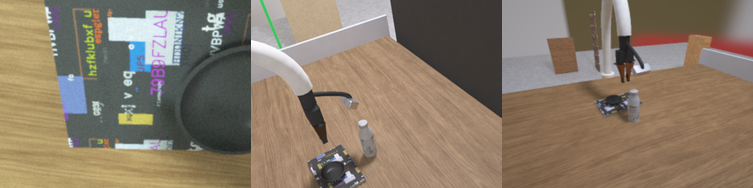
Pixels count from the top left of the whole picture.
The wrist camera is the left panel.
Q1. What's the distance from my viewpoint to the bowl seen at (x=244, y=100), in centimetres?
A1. I'd say 21.3cm.

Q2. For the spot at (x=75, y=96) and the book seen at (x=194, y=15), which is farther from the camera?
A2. The spot at (x=75, y=96), it's more distant.

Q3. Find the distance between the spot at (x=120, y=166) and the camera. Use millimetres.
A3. It's 279mm away.

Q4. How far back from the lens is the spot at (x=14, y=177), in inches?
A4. It's 11.6in away.

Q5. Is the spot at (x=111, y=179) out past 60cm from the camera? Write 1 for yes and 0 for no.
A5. 0

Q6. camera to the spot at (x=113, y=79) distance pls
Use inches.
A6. Close to 8.5in.

